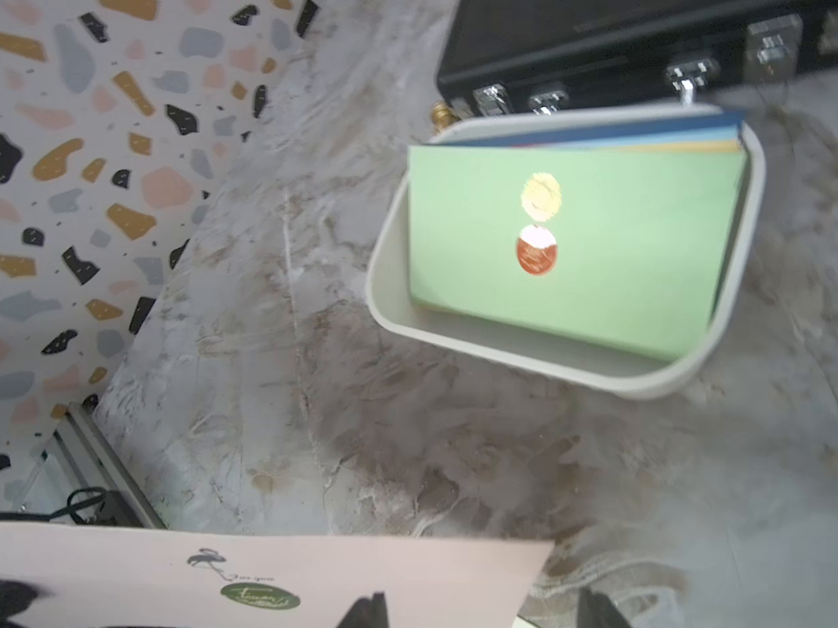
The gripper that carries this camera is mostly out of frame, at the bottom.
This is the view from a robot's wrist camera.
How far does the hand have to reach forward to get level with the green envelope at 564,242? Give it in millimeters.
approximately 224 mm
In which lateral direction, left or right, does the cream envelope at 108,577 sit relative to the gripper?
left
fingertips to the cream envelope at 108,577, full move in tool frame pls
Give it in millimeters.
133 mm to the left / 47 mm down / 46 mm forward
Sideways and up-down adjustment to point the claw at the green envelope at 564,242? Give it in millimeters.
51 mm to the right / 24 mm up
